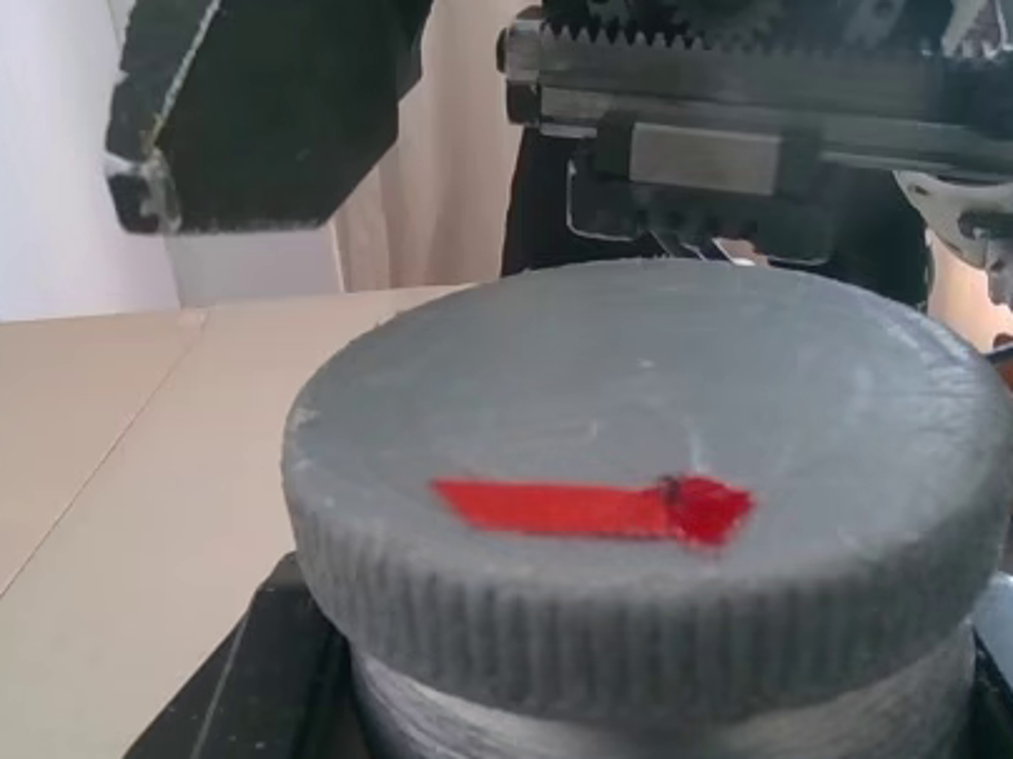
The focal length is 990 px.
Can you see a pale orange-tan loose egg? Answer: No
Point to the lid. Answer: x=650, y=507
